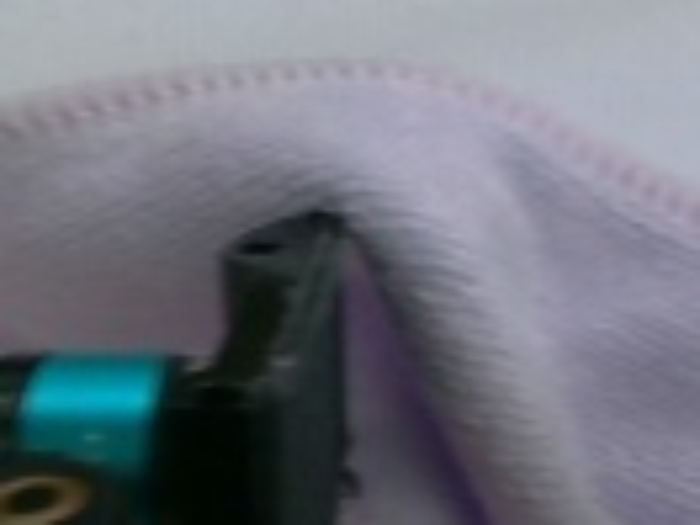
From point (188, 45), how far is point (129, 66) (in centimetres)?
1.5

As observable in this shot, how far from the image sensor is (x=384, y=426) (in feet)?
0.352

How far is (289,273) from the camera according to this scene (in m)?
0.088

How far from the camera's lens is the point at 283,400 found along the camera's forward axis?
0.073 meters

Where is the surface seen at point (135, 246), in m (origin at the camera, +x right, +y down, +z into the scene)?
(-0.020, -0.002, 0.110)

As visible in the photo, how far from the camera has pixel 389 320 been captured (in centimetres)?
10.5

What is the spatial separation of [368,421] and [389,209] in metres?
0.020

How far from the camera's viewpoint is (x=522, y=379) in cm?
10.0

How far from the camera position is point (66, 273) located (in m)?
0.112

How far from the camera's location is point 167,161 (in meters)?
0.108

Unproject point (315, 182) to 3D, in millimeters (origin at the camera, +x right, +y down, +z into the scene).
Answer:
(-3, -7, 105)

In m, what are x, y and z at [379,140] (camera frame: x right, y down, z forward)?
(0.003, -0.011, 0.107)

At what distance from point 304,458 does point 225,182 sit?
37 millimetres

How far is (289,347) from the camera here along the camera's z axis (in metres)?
0.077

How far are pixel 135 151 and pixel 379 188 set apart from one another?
0.077 feet

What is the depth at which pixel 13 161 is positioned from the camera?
0.363 feet
